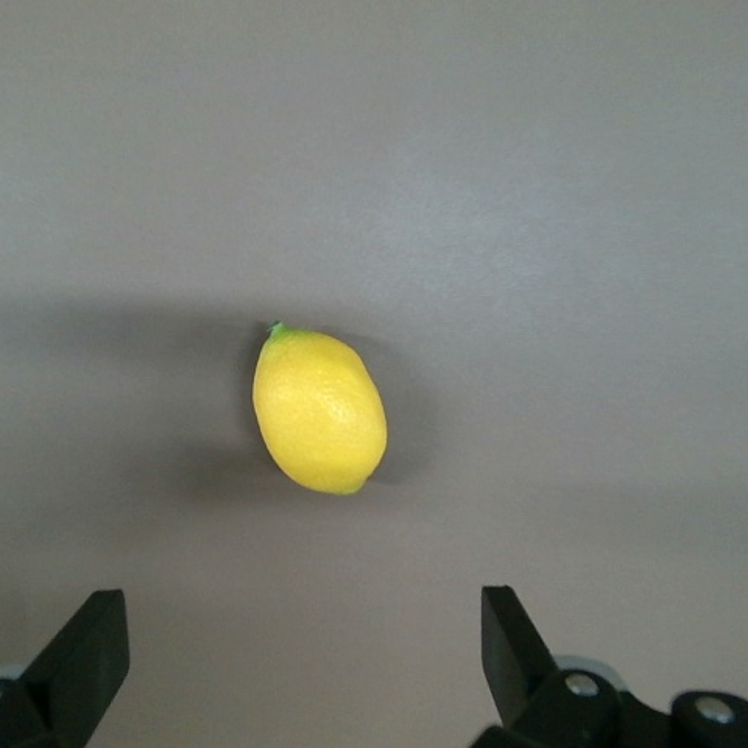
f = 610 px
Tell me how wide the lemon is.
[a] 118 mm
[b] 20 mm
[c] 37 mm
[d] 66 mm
d

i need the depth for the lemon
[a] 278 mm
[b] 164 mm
a

